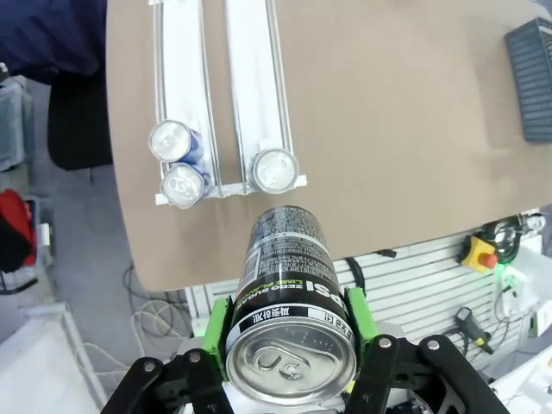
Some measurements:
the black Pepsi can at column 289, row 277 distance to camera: 128 millimetres
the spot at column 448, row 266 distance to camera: 741 millimetres
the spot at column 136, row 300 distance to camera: 1416 millimetres
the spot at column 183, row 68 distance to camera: 455 millimetres
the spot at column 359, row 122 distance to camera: 514 millimetres
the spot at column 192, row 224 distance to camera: 502 millimetres
